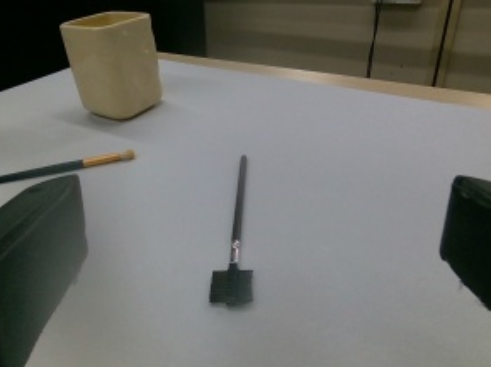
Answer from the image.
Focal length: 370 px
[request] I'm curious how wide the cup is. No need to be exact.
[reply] My estimate is 10 cm.
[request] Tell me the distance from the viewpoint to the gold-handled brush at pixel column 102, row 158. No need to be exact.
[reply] I'd say 36 cm.
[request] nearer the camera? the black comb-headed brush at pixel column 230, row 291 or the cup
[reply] It looks like the black comb-headed brush is nearer.
